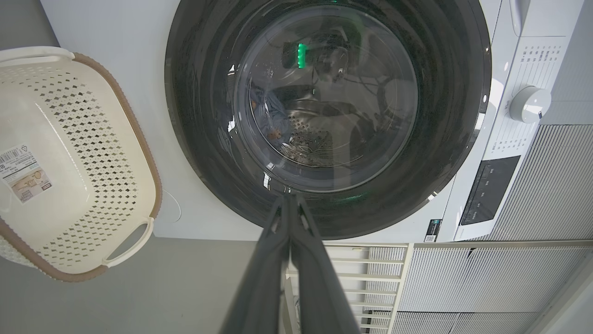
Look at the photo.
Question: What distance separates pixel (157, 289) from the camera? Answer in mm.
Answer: Relative to the camera, pixel (157, 289) sits at a depth of 580 mm.

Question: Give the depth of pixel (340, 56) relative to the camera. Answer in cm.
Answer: Along the camera's viewing axis, pixel (340, 56) is 34.3 cm out.

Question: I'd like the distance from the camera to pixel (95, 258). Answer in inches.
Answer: From where the picture was taken, pixel (95, 258) is about 12.5 in away.

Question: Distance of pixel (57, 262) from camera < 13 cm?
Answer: no

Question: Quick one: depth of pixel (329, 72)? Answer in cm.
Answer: In camera coordinates, pixel (329, 72) has a depth of 35.6 cm.

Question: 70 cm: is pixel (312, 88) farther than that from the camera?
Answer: no

